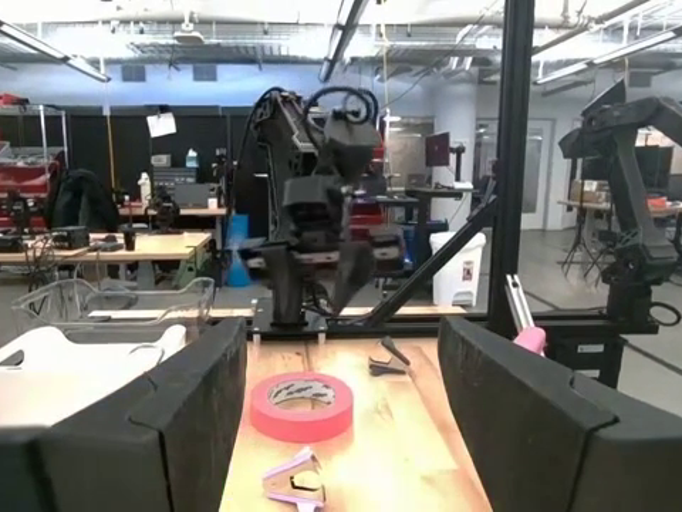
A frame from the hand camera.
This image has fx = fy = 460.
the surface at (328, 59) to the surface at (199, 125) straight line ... 1.73m
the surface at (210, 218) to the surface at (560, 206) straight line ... 3.63m
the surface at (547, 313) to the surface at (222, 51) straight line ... 5.08m
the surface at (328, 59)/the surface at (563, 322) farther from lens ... The surface at (328, 59)
